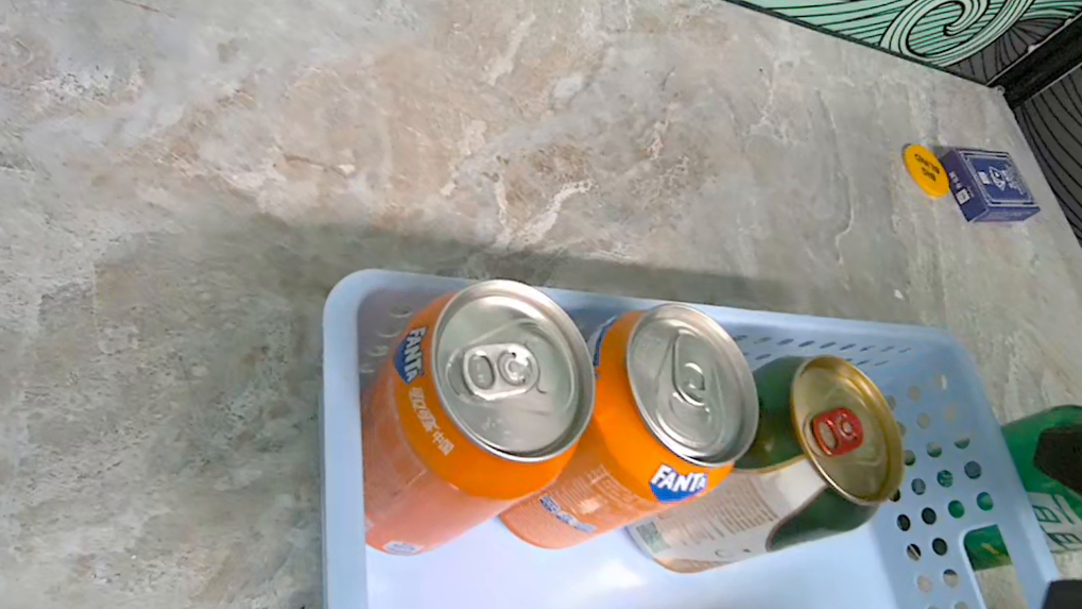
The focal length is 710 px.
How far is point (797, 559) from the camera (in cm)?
37.3
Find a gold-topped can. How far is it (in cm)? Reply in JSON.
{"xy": [816, 475], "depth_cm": 25.3}
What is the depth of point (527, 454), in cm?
20.4
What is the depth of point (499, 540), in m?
0.307
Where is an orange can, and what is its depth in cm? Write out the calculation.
Pixel: (476, 418)
Edge pixels: (413, 319), (508, 504)
Size in pixels = sqrt((508 - 413)^2 + (504 - 319)^2) = 208 px
True size ≈ 5.9 cm
Depth = focal length * true size / size in pixels = 710 * 5.9 / 208 = 20.1 cm
